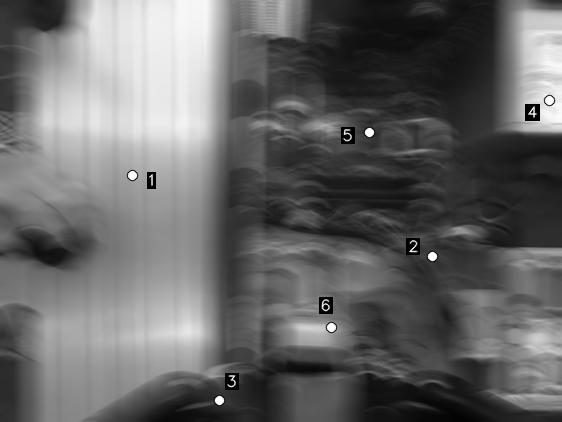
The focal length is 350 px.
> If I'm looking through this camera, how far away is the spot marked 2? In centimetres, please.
about 41.7 centimetres
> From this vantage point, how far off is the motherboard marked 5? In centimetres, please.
about 44.9 centimetres
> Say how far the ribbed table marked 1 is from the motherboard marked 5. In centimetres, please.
about 31.5 centimetres
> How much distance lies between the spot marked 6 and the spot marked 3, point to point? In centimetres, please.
about 4.1 centimetres
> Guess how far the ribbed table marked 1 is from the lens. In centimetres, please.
about 46.1 centimetres
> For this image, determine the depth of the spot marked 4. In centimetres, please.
about 31.2 centimetres
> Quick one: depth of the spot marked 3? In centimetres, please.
about 10.5 centimetres
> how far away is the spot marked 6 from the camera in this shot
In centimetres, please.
about 11.3 centimetres
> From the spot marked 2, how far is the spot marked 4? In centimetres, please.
about 19.5 centimetres
